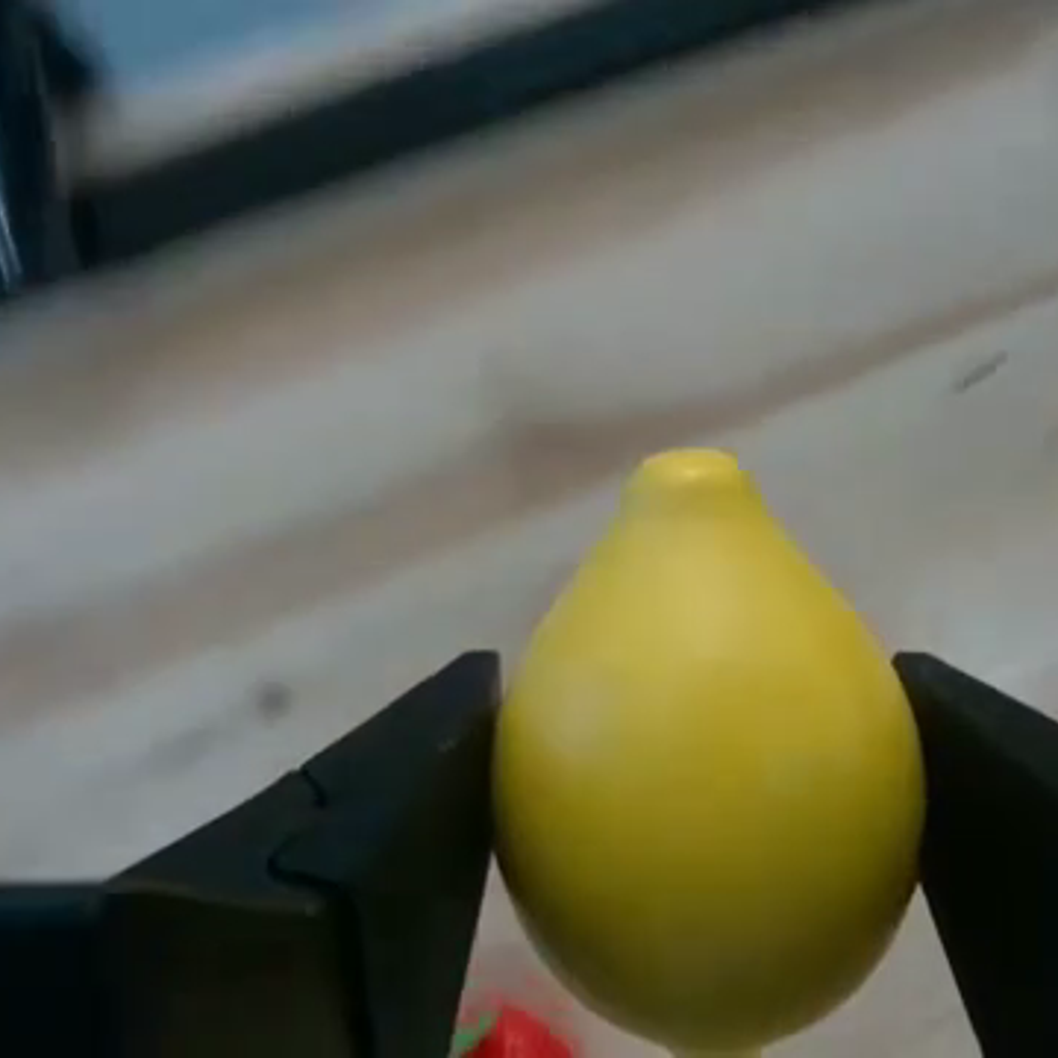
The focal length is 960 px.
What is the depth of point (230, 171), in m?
0.234
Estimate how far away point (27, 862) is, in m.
0.218
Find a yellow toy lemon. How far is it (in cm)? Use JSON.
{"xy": [709, 747], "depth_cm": 8.0}
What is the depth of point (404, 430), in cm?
23.6
